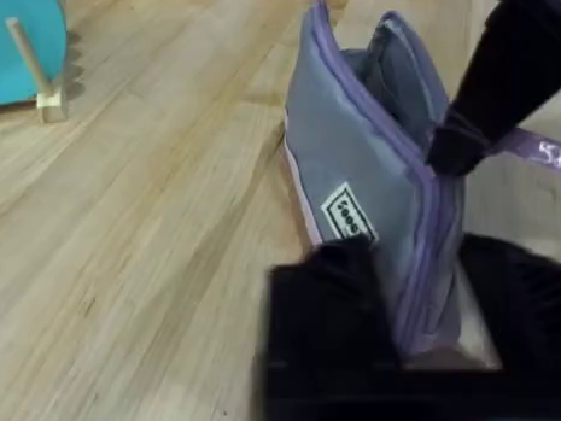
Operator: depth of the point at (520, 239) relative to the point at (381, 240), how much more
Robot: 88 mm
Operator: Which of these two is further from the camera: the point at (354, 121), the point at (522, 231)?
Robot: the point at (522, 231)
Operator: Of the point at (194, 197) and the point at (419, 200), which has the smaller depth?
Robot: the point at (419, 200)
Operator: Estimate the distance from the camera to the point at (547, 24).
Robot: 100 mm
